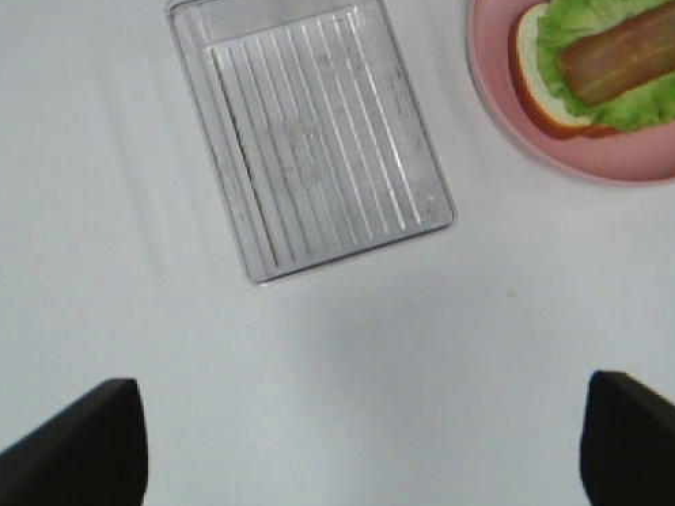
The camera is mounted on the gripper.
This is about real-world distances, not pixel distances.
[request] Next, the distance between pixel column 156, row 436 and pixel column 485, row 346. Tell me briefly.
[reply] approx 21.8 centimeters
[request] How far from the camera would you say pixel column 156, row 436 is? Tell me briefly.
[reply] The depth is 43.1 centimeters.
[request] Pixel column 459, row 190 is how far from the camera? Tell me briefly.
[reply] About 45.2 centimeters from the camera.
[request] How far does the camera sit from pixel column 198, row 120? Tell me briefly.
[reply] 46.2 centimeters from the camera.
